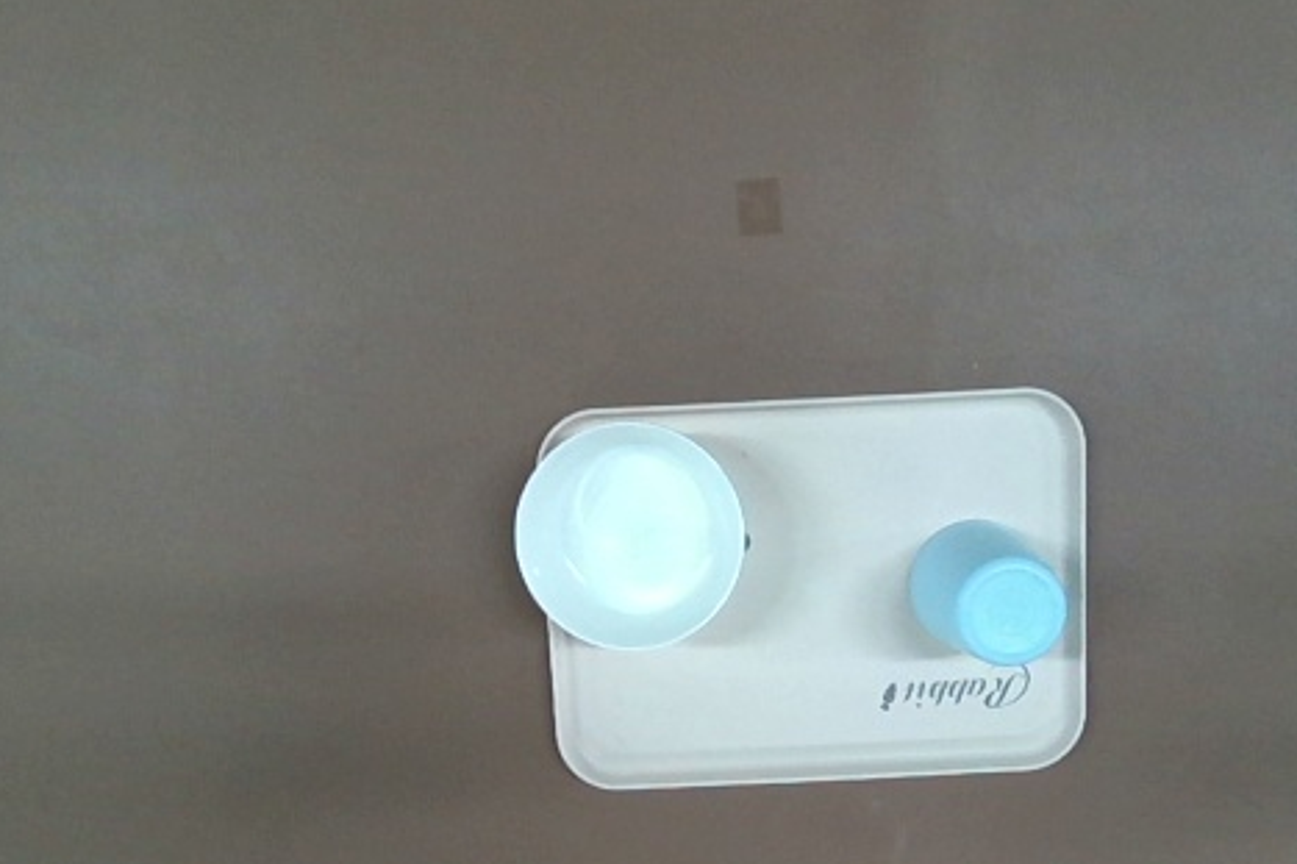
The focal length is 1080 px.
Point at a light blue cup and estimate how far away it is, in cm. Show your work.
Pixel: (987, 598)
Endpoints: (944, 639), (1031, 553)
Span in the image = √((1031 − 944)² + (639 − 553)²) = 122 px
Physical span ≈ 6.1 cm
Depth = focal length × physical span / span in the image = 1080 × 6.1 / 122 = 54.0 cm
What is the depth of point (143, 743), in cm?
63.2
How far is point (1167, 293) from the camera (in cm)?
59.2
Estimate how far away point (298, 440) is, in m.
0.606
